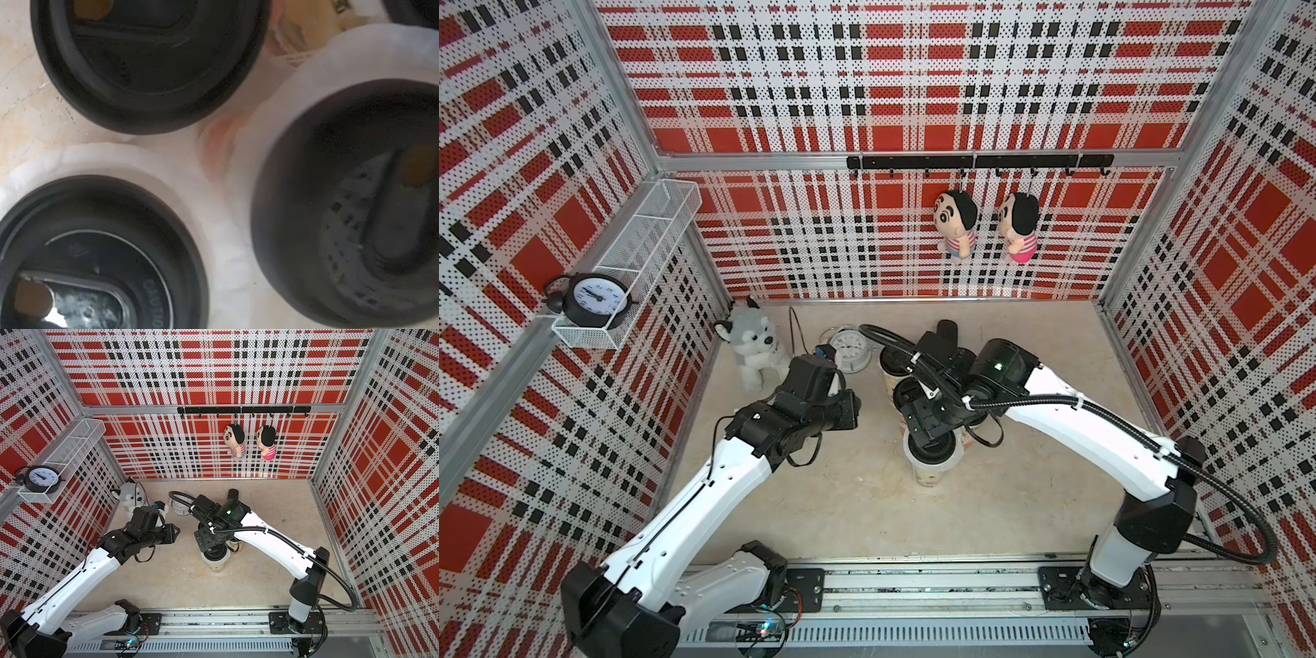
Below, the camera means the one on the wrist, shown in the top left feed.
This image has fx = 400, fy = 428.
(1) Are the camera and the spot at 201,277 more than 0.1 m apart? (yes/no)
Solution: Yes.
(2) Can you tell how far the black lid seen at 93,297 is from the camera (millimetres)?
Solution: 140 mm.
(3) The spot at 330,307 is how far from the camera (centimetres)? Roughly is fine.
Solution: 17 cm.
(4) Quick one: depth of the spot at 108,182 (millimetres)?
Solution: 149 mm.
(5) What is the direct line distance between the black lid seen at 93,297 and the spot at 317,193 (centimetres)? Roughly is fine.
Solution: 8 cm.
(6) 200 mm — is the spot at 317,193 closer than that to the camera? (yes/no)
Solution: Yes.
